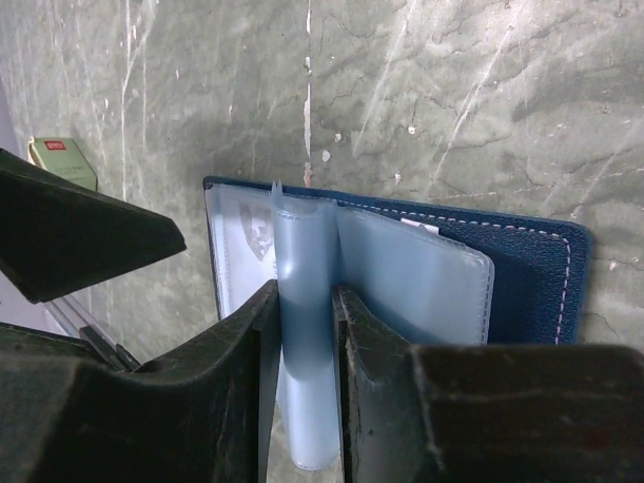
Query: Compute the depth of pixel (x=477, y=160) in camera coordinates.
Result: 108 millimeters.
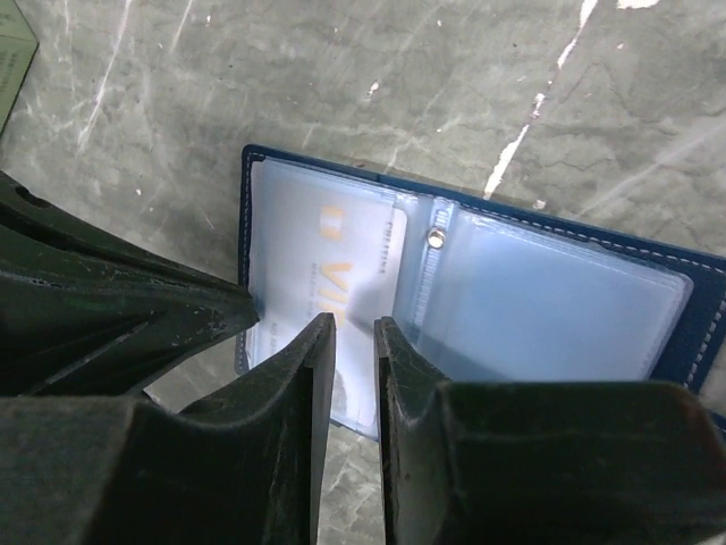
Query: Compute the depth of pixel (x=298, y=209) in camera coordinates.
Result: 162 millimeters.
